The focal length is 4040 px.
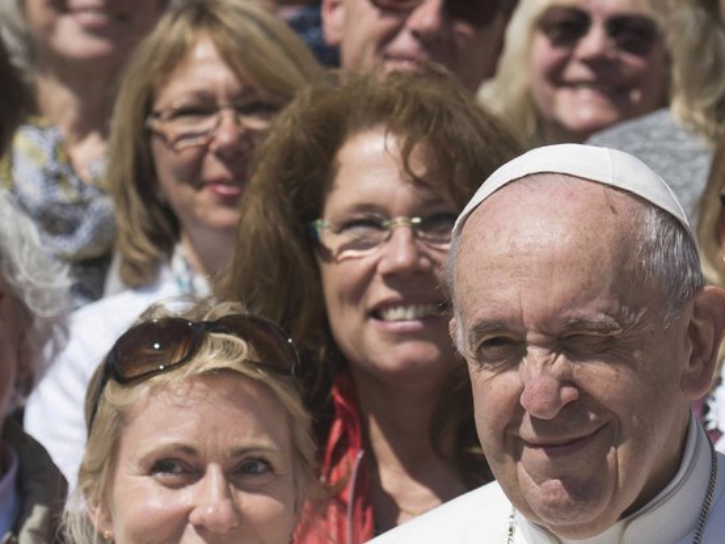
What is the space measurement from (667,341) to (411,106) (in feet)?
9.73

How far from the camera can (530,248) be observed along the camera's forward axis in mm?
6674

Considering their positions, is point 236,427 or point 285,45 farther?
point 285,45

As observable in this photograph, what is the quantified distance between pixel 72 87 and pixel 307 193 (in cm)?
395

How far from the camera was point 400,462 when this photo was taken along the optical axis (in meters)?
9.79

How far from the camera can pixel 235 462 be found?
8443 millimetres

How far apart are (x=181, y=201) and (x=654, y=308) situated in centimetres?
496

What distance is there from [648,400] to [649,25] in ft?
21.8

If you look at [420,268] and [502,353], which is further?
[420,268]

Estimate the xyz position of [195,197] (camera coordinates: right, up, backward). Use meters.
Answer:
(-0.47, 0.21, -11.52)

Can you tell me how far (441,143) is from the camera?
9622mm

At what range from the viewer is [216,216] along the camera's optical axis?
451 inches

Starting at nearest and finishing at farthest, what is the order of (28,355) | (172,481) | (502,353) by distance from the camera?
(502,353) → (172,481) → (28,355)

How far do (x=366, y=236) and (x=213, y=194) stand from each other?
1.92 m

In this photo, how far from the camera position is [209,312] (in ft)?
29.3

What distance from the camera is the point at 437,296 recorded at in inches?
375

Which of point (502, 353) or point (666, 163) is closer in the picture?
point (502, 353)

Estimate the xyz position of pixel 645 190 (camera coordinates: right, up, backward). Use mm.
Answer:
(477, 137, -6808)

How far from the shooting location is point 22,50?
45.6 ft

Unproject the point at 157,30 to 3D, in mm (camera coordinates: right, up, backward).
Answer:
(-594, 701, -11750)

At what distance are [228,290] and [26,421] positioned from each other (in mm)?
1595

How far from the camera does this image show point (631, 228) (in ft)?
22.0

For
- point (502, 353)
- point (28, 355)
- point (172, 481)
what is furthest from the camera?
point (28, 355)
